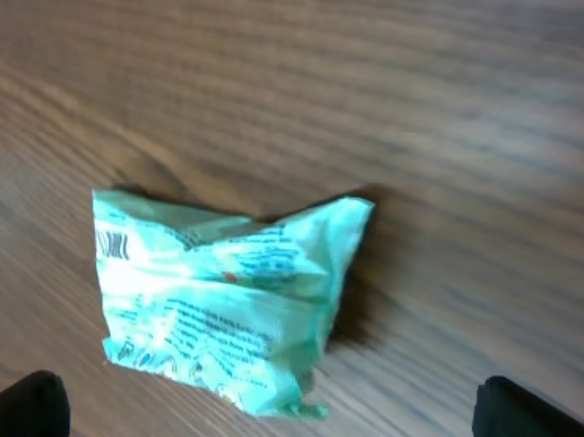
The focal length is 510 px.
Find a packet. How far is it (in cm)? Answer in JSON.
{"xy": [221, 283], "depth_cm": 16.7}
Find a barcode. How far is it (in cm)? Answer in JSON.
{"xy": [112, 240], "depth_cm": 19.3}
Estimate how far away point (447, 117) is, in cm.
15.0
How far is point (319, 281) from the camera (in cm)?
16.0
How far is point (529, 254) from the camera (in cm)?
14.6
